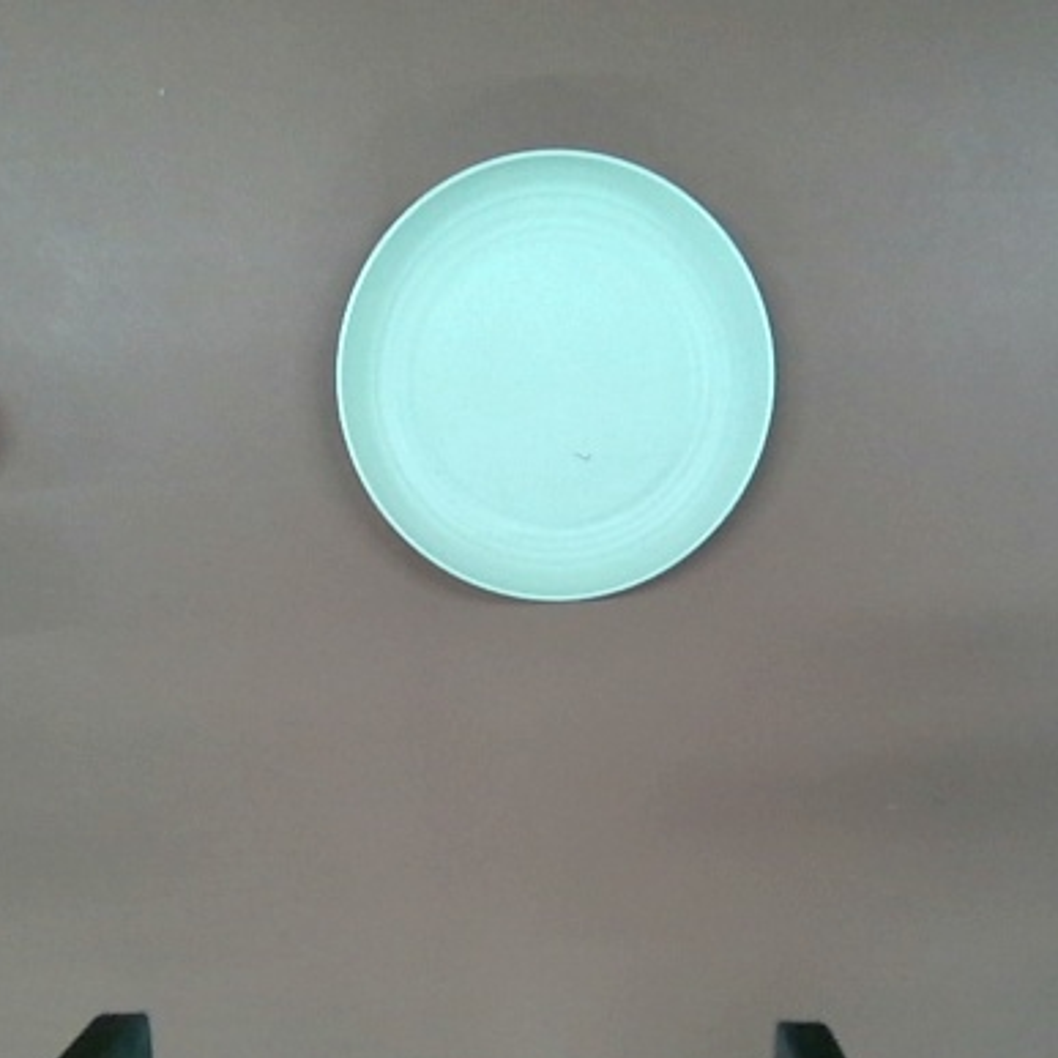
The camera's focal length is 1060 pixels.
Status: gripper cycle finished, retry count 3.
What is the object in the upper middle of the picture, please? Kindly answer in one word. Plate
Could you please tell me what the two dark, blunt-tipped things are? They appear to be the tips of the gripper's fingers.
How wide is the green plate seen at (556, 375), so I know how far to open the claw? About 22.8cm
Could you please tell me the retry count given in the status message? The retry count is 3.
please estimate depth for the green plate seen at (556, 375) About 56.5cm
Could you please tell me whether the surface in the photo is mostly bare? Yes, mostly bare.
